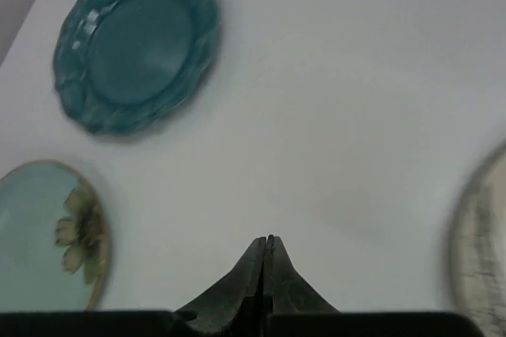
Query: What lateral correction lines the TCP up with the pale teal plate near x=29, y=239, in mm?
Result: Left 259 mm.
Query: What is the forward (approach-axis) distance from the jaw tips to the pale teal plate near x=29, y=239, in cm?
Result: 13.7 cm.
